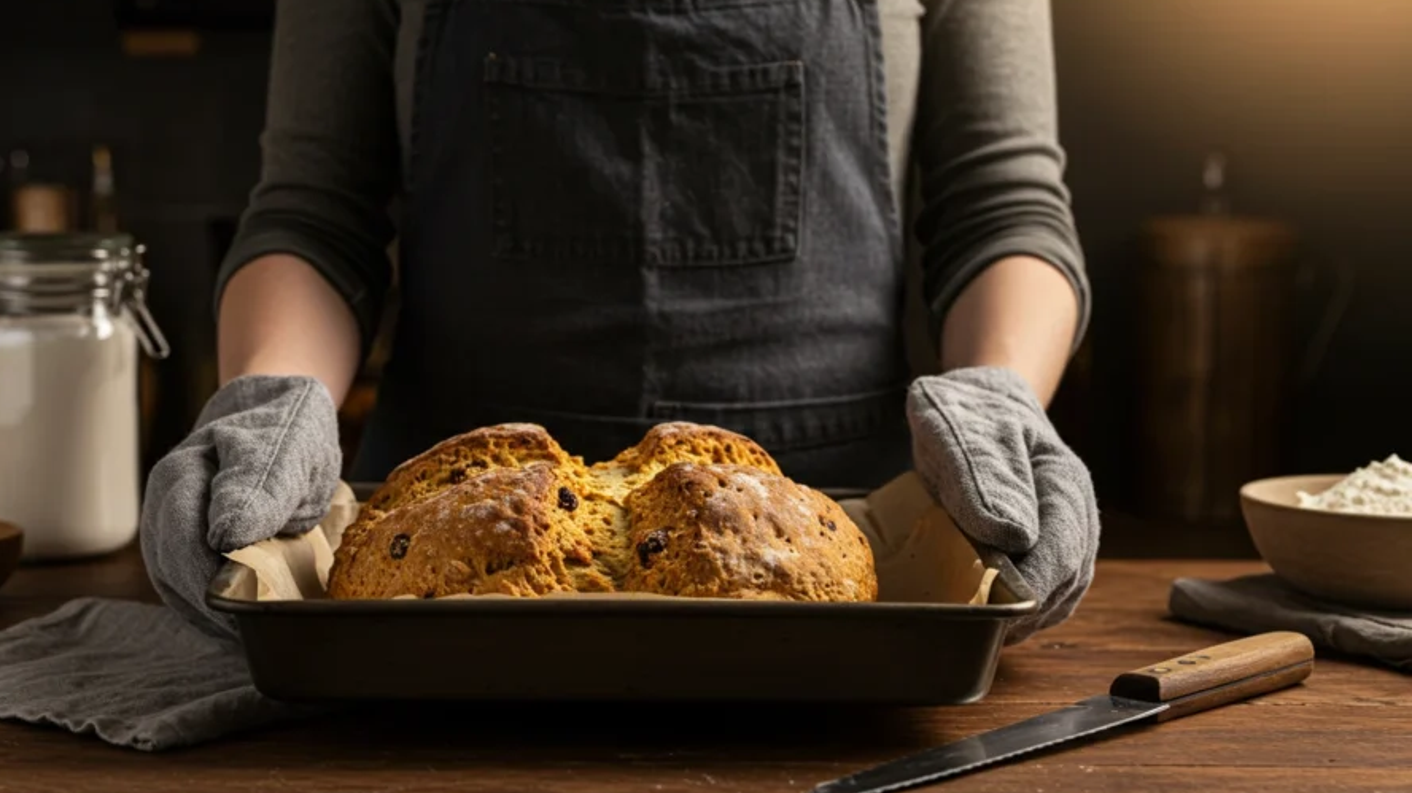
the gray kitchen towel at (91, 676) camera distance ... 1.29 m
camera-to-metal baking pan at (617, 649) distance ... 1.15 m
the bread knife camera depth ... 1.21 m
measured depth of the parchment paper ... 1.39 m
depth reading for the soda bread loaf ... 1.26 m
